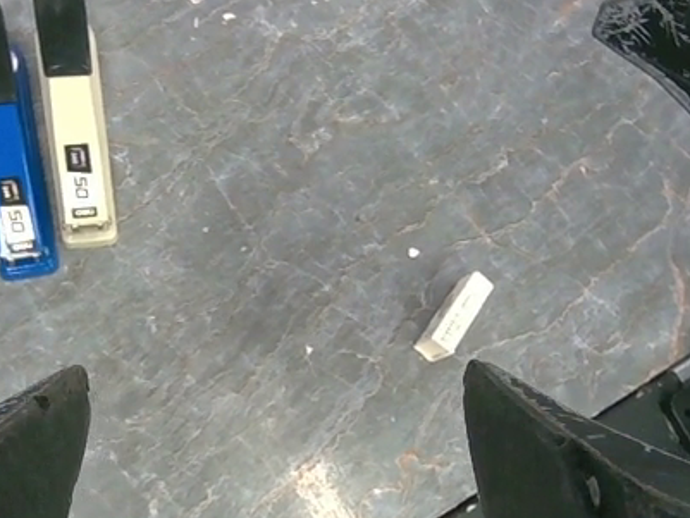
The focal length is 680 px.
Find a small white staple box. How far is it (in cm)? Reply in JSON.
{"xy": [451, 322], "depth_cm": 40.4}
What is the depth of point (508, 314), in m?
0.45
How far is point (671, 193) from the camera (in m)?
0.51
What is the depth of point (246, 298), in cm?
41.0
